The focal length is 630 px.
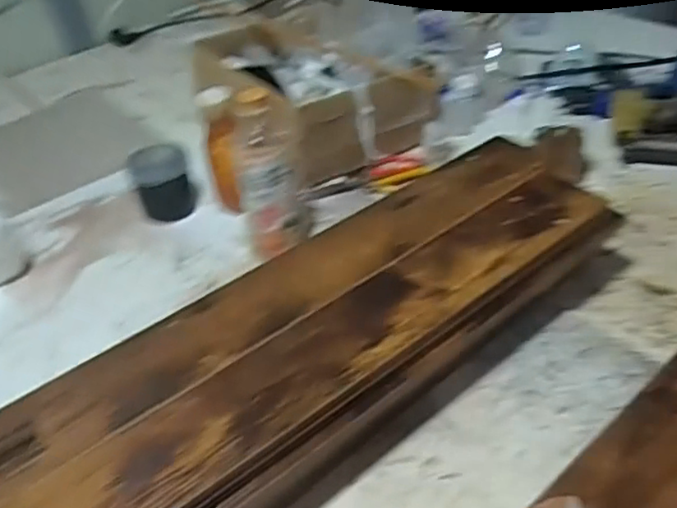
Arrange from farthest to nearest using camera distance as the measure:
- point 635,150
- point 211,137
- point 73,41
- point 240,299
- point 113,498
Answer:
point 73,41
point 635,150
point 211,137
point 240,299
point 113,498

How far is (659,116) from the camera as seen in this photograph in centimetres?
91.9

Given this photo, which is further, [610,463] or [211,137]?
[211,137]

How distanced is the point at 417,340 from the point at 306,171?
1.317ft

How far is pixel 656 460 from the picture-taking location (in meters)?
0.503

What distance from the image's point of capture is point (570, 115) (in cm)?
102.7

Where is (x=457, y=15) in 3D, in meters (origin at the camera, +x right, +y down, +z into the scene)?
(0.262, -0.526, 1.395)

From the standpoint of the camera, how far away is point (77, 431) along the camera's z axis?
47.3 centimetres

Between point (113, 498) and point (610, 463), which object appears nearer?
point (113, 498)

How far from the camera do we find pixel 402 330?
52.6 cm

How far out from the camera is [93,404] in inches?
19.44

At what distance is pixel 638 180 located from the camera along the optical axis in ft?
2.832

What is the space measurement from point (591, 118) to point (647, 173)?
0.542ft

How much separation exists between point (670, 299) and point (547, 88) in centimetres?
52.8

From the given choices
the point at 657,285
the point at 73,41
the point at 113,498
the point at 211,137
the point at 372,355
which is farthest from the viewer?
the point at 73,41

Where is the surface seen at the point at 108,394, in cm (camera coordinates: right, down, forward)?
(-18.2, 11.1, 50.0)

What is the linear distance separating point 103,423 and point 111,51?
111.7 centimetres

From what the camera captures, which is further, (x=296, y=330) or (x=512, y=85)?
(x=512, y=85)

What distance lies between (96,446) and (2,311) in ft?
1.148

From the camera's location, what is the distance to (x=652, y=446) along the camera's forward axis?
514 mm

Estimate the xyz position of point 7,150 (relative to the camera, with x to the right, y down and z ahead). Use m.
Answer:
(-0.577, -0.181, 1.104)

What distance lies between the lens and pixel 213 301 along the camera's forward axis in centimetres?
57.4

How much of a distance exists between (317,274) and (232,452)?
0.636 ft
